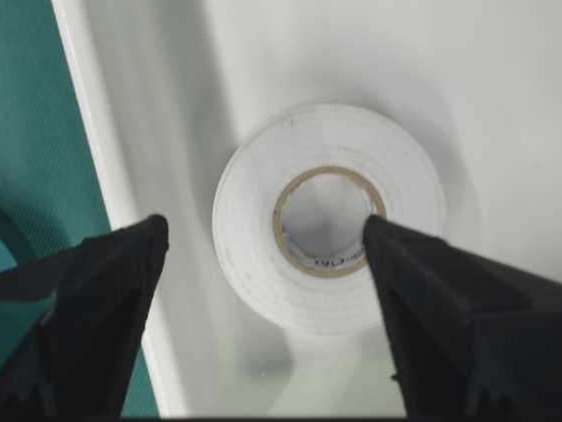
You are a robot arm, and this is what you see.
Q: Along the viewing direction, how far away is the point at (41, 138)? Roughly is fine.
A: 9 inches.
Q: Between the point at (531, 122) and the point at (519, 319), what's the distance? Roughly is fine.
A: 6 inches.
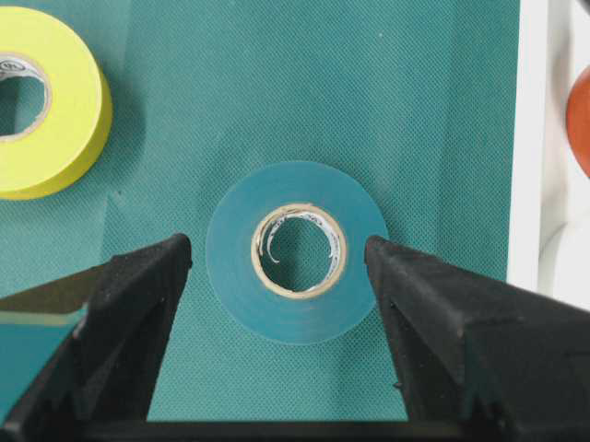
Q: Along the viewing direction, how far away is the point at (134, 57)? Roughly is fine.
A: 10 inches.
Q: Between the point at (139, 293) and the point at (325, 239), what's the distance? Roughly is fine.
A: 6 inches.
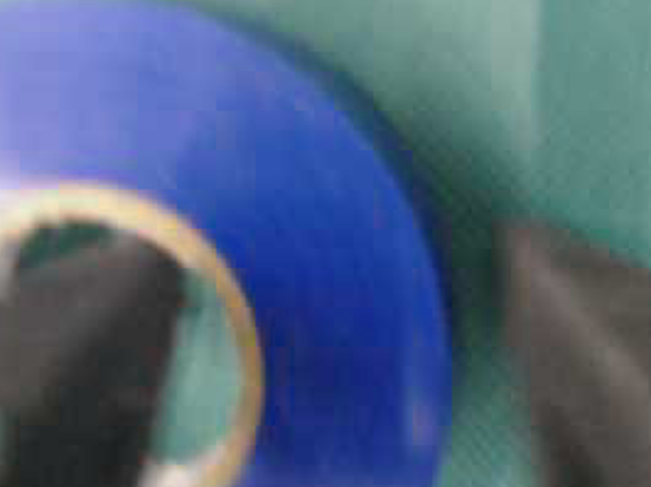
Q: Along the viewing direction, how far away is the point at (313, 296)? Roughly is fine.
A: 6 inches.
Q: Between the point at (605, 193) and the point at (42, 207), what's the distance? Roughly is fine.
A: 2 inches.
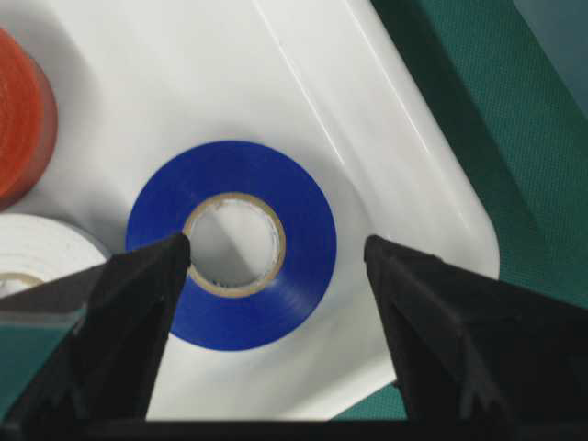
Q: Along the viewing direction, how far away is the point at (279, 49)? Roughly is fine.
A: 9 inches.
Q: Between the point at (109, 291) and the point at (279, 49), what's the distance? Roughly is fine.
A: 6 inches.
